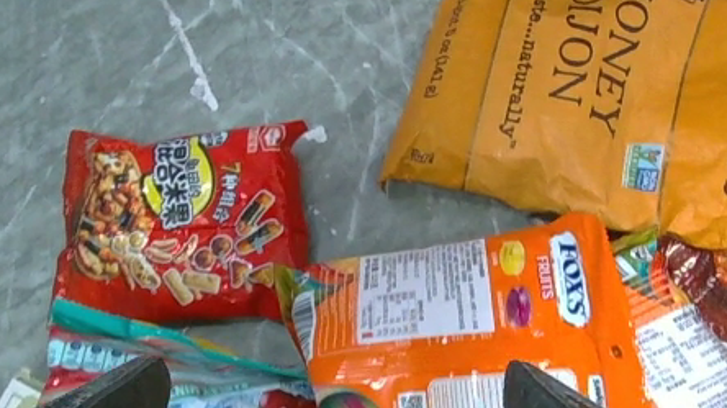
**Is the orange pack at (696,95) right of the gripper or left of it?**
right

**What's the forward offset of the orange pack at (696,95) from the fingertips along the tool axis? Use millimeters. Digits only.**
205

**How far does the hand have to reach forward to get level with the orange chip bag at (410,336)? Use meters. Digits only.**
0.087

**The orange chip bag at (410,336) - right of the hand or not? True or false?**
True.

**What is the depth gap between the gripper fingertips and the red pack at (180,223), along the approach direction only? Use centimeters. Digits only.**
16.2

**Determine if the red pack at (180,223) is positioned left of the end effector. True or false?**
True.

